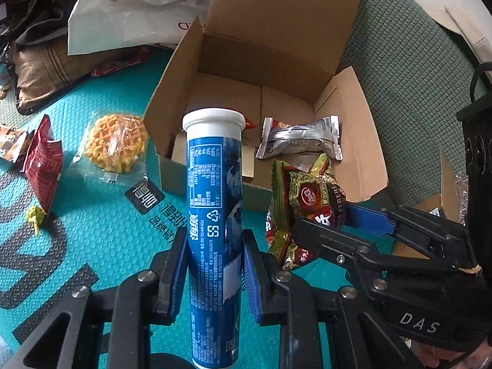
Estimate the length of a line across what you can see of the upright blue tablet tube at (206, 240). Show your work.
Real size ≈ 2.6 cm
Edges: (186, 240), (242, 240)
Size in the image = 242 − 186 = 56 px
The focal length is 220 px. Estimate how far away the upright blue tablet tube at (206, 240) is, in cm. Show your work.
Distance = focal length × real size / size in the image = 220 × 2.6 / 56 = 10.2 cm
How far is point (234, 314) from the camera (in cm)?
9.7
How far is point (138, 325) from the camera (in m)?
0.053
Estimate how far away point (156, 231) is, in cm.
24.5
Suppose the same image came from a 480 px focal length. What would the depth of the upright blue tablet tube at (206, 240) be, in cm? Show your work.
Distance = focal length × real size / size in the image = 480 × 2.6 / 56 = 22.3 cm
